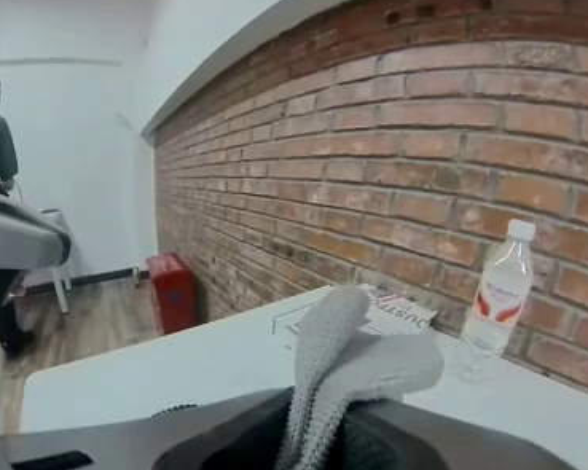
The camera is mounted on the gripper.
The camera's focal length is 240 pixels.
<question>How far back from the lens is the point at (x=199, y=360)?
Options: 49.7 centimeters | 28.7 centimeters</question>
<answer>28.7 centimeters</answer>
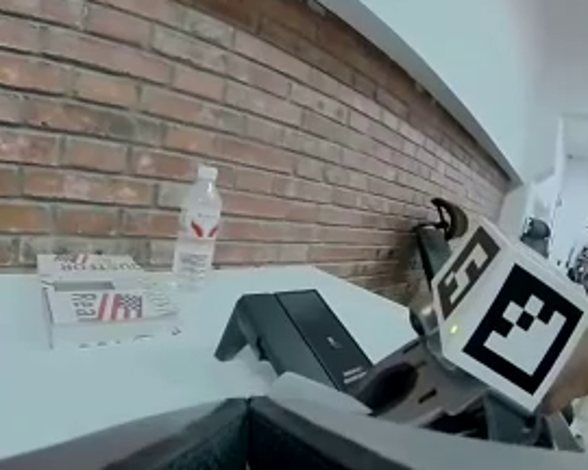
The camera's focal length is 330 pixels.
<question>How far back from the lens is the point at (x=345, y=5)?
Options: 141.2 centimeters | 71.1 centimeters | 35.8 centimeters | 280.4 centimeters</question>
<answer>71.1 centimeters</answer>
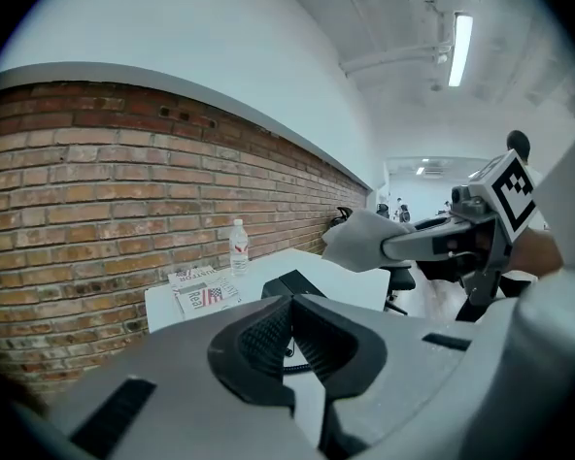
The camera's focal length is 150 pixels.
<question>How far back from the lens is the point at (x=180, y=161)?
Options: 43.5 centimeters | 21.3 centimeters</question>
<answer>43.5 centimeters</answer>
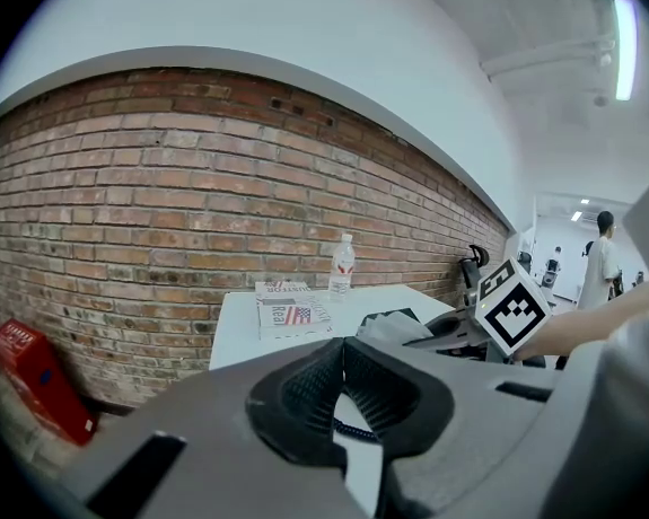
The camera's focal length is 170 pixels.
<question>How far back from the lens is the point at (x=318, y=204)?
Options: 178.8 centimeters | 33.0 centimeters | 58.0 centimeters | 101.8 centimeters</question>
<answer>58.0 centimeters</answer>
